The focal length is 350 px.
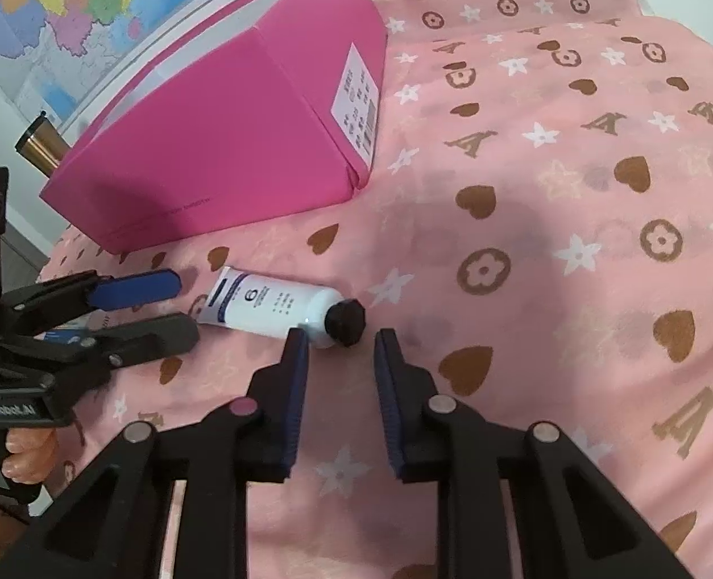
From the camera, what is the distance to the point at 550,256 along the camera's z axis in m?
0.12

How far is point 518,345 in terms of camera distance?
110 millimetres

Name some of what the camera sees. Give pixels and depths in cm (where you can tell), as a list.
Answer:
- pink cloth (608, 190): 11.9 cm
- white tube (276, 312): 14.0 cm
- bronze cylinder (40, 147)
- white label (359, 105): 18.1 cm
- black cap (345, 320): 12.7 cm

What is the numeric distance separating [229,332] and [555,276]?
0.500 feet

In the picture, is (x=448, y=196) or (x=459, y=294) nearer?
(x=459, y=294)

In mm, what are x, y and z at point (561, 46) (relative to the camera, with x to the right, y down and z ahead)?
(154, -170, 176)

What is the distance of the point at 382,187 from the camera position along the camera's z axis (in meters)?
0.18

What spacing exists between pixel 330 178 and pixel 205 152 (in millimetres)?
69

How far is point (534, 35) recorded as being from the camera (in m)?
0.20

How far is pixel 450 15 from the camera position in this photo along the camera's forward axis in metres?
0.25

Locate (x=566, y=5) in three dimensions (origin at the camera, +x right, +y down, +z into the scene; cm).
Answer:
(20.8, -26.0, 20.4)

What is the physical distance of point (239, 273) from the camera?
0.585 feet

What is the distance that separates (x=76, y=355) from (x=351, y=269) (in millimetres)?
125

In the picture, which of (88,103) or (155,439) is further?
(88,103)

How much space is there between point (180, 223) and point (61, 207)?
0.15 metres

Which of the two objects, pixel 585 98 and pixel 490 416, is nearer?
pixel 490 416

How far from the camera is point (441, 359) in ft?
0.39

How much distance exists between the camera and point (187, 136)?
0.501 feet
